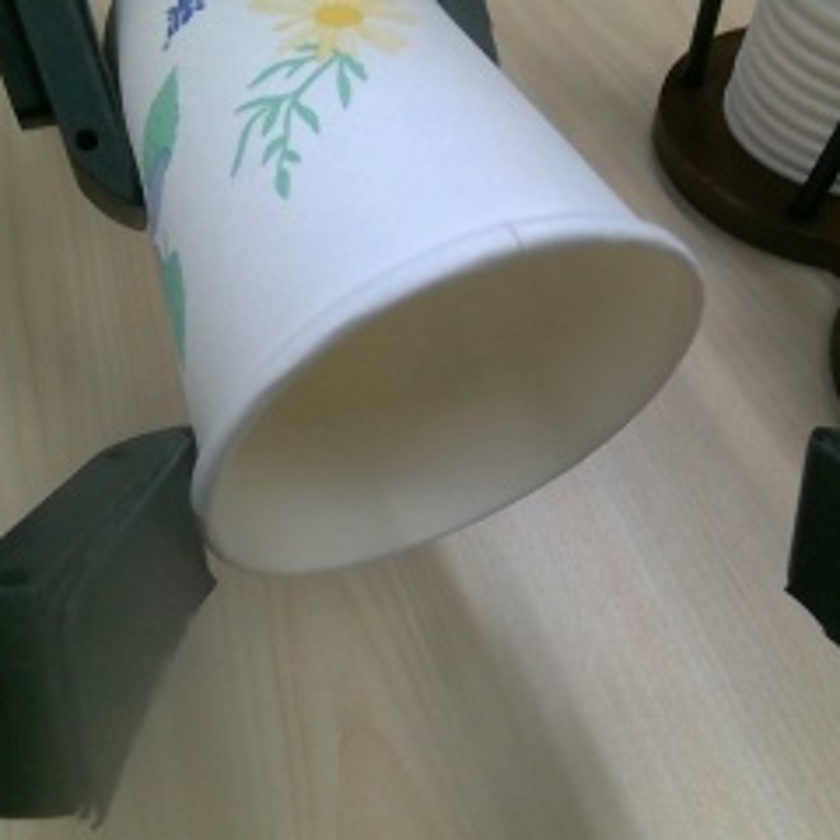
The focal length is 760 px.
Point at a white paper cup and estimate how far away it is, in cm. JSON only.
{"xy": [432, 295], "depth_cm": 6.7}
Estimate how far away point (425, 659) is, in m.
0.16
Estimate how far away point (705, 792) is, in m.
0.15
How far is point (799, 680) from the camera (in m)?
0.16
